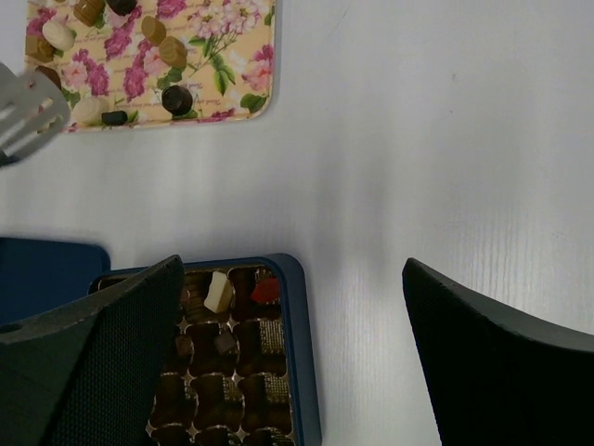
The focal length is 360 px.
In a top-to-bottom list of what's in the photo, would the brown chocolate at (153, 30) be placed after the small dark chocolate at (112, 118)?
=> no
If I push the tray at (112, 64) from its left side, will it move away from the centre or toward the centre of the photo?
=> toward the centre
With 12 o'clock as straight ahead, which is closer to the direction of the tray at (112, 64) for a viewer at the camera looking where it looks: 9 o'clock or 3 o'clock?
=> 9 o'clock
